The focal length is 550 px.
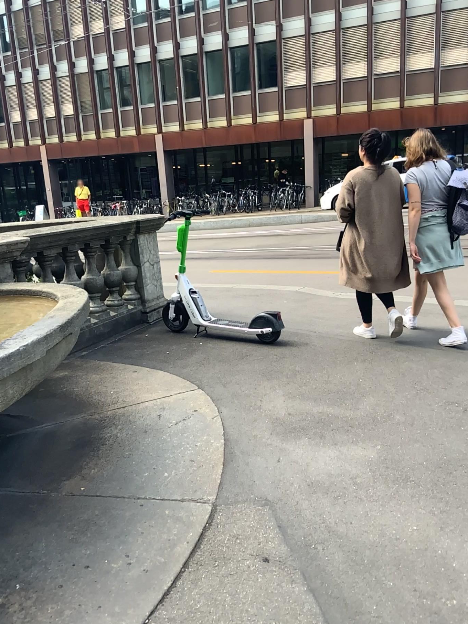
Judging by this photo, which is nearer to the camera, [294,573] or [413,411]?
[294,573]

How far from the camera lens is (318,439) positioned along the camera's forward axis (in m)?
2.93

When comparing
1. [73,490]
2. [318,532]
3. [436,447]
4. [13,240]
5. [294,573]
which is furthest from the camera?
[13,240]

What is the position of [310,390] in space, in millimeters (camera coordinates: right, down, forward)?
(497, 511, 3578)

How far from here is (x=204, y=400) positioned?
11.6ft

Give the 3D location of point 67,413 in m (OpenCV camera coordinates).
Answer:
(-1.03, 0.63, 3.43)

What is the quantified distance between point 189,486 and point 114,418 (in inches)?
36.3

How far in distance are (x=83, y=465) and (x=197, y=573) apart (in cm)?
102

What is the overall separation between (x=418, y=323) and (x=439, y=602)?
3139 millimetres

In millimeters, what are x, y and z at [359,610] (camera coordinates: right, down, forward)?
(414, 983, 1816)

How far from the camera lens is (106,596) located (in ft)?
6.31

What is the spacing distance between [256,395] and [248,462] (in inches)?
32.9

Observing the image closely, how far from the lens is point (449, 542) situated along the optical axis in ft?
6.87

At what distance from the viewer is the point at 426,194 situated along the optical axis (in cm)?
426

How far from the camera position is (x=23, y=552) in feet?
7.15

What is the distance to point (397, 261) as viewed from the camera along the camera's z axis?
4357mm

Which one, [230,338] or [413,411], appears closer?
[413,411]

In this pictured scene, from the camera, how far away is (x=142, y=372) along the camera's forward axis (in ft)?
13.4

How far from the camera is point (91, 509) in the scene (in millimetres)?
2430

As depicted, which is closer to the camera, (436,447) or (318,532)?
(318,532)

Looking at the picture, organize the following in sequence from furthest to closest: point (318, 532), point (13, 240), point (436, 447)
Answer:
point (13, 240)
point (436, 447)
point (318, 532)

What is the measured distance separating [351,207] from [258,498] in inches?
102

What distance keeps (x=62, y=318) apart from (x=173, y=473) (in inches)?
36.4
